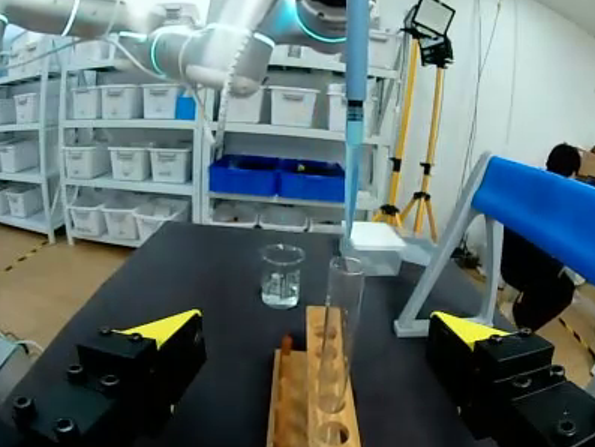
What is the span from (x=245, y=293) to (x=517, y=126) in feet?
9.457

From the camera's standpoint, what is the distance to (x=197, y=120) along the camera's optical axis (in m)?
1.788

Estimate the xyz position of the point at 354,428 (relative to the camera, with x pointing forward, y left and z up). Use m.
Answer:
(0.189, -0.038, -0.146)

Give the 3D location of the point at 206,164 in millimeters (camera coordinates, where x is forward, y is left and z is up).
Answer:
(1881, 569, 360)

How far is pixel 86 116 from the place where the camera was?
1.809 meters

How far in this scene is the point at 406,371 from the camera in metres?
0.350

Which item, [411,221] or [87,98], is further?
[411,221]

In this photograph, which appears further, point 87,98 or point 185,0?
point 185,0

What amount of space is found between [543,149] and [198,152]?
119.24 inches

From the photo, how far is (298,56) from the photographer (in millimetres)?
1781

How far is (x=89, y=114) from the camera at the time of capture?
1802mm

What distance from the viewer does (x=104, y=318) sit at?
380 mm

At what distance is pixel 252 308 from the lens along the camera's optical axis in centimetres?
46.8

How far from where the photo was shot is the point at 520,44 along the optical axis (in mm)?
1999

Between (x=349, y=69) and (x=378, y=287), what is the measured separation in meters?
0.470

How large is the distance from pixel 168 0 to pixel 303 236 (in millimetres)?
2428

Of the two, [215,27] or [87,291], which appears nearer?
[215,27]

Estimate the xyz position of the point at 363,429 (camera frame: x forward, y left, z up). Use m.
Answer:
(0.267, -0.063, -0.210)

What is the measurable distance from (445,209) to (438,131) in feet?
2.203

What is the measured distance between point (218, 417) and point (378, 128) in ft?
6.823

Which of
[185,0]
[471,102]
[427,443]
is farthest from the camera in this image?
[471,102]

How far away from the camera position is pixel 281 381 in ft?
0.968

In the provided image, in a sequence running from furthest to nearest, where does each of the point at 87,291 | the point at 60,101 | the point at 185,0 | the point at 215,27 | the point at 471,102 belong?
the point at 471,102 > the point at 185,0 > the point at 60,101 > the point at 87,291 > the point at 215,27
